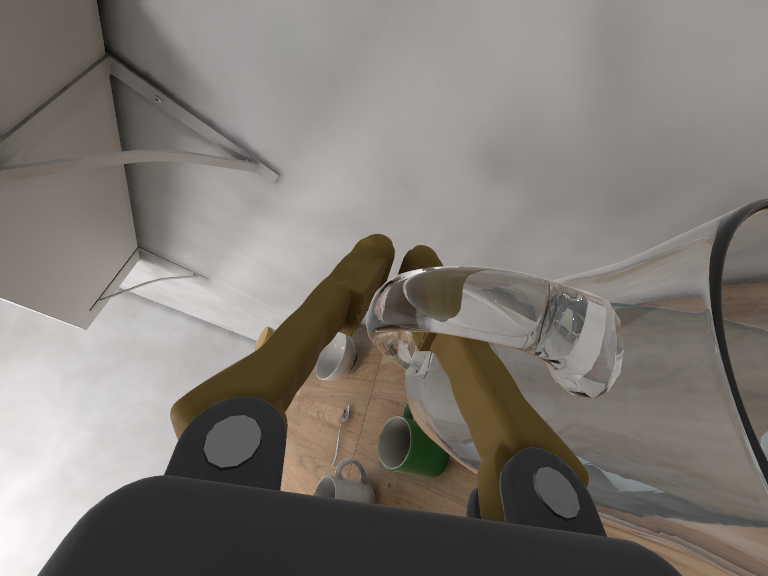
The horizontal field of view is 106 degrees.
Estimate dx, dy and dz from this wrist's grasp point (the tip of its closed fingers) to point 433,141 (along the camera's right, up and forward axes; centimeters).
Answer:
(4.3, 13.2, 14.5)

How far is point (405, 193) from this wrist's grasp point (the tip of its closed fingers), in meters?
0.241

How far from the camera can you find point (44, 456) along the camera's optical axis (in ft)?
4.003

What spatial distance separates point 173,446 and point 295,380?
1.925 meters

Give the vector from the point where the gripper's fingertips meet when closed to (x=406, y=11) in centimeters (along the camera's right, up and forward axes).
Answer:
(1.1, 18.1, 6.4)

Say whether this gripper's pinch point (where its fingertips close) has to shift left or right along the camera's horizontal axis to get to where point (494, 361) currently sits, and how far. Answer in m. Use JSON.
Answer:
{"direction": "right", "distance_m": 0.029}

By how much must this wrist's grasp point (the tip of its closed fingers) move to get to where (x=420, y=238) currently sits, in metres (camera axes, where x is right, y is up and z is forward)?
(0.049, 0.062, 0.287)

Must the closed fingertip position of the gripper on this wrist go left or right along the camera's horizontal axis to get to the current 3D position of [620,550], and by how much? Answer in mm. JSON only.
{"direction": "right", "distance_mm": 31}

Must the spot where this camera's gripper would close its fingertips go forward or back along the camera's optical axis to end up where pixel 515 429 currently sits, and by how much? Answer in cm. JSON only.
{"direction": "back", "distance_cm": 6.4}

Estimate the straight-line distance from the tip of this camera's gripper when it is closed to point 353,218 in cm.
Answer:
30.7

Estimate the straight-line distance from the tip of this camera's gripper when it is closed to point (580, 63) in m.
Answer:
0.205

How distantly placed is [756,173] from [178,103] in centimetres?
54.3

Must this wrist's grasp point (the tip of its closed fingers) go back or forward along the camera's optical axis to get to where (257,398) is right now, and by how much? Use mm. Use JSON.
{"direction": "back", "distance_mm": 77}

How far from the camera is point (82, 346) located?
1347 mm

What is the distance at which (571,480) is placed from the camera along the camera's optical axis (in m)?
0.062

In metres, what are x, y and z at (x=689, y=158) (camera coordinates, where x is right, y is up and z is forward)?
(0.246, 0.104, 0.233)

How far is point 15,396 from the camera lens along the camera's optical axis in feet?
3.945

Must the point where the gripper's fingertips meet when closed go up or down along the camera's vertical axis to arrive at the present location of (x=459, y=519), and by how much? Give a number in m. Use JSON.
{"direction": "down", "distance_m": 0.045}

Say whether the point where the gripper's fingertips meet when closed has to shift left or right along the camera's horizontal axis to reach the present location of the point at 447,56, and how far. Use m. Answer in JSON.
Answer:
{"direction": "right", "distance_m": 0.043}

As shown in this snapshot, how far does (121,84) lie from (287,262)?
0.360 m
